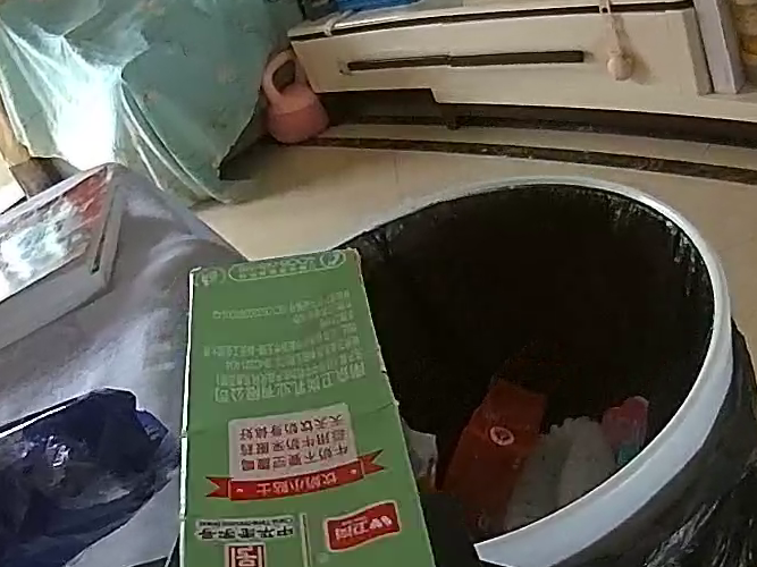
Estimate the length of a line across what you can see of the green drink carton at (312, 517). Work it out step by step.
Real size: about 2.9 cm
Opposite edges: (182, 536), (419, 503)
Size in pixels = sqrt((419 - 182)^2 + (536 - 503)^2) = 239 px
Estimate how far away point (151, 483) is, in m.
0.149
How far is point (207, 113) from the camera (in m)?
1.707
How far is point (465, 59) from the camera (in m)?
1.376
